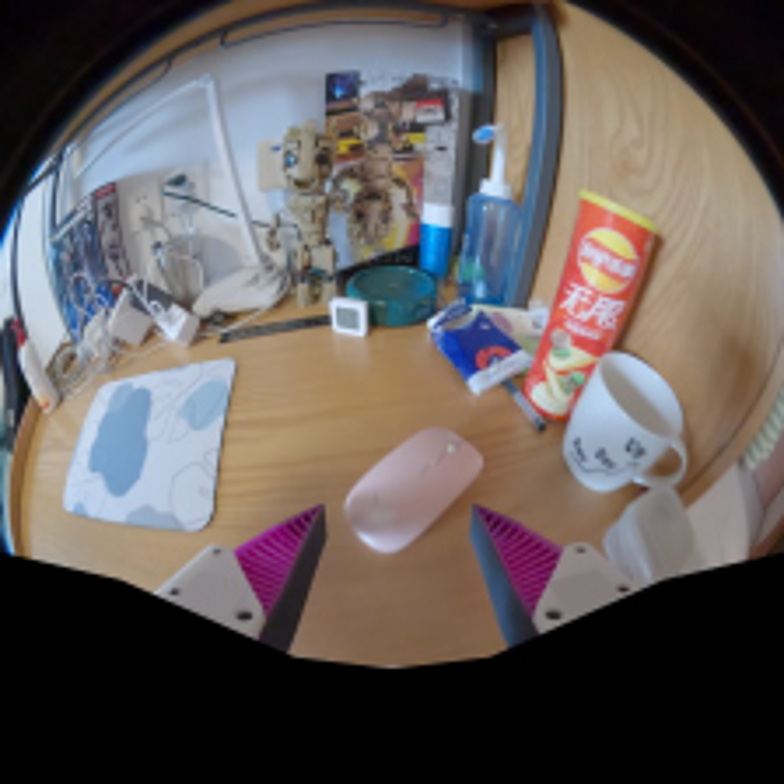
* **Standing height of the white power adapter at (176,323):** 2 inches
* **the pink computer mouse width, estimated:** 2 inches
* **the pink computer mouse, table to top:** 1 inch
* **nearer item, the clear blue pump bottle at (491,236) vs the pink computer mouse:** the pink computer mouse
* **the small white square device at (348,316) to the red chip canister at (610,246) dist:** 11 inches
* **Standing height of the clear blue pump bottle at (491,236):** 7 inches
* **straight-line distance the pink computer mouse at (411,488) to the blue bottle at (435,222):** 14 inches
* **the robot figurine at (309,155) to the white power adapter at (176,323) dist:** 11 inches
